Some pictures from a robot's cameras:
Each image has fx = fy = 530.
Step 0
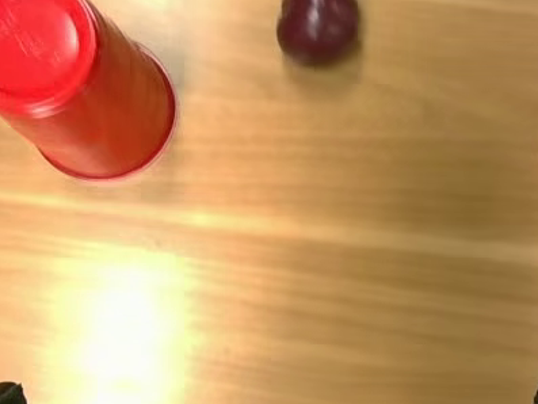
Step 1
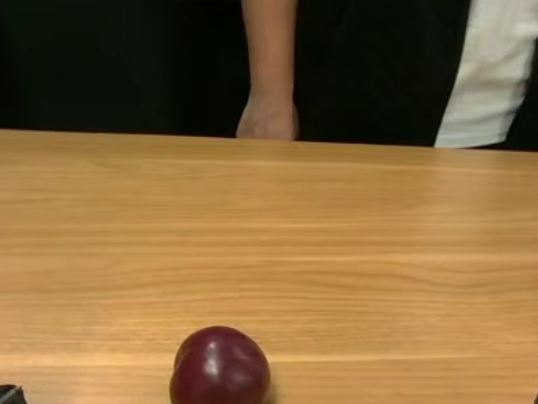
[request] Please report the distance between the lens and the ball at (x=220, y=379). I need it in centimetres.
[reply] 24.6 centimetres
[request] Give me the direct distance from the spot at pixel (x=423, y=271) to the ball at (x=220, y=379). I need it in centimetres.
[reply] 21.8 centimetres
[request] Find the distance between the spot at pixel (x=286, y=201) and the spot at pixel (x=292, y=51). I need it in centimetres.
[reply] 23.9 centimetres
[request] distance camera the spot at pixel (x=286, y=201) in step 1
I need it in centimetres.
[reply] 49.3 centimetres
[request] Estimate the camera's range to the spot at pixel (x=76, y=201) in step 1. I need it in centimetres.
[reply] 46.1 centimetres
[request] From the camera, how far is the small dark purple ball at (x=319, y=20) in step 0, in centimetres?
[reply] 30.9 centimetres
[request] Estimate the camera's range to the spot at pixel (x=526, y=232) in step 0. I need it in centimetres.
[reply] 34.3 centimetres
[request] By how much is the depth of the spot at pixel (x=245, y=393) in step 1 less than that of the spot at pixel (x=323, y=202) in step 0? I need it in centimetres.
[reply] 9.3 centimetres
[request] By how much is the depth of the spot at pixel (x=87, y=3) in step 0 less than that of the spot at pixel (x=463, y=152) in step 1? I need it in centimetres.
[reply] 40.5 centimetres
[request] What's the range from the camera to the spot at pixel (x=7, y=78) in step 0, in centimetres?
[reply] 23.2 centimetres
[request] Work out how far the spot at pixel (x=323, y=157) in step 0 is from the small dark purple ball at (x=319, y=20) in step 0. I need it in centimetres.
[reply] 8.3 centimetres
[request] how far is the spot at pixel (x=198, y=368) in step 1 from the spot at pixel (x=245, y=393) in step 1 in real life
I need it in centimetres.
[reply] 2.6 centimetres
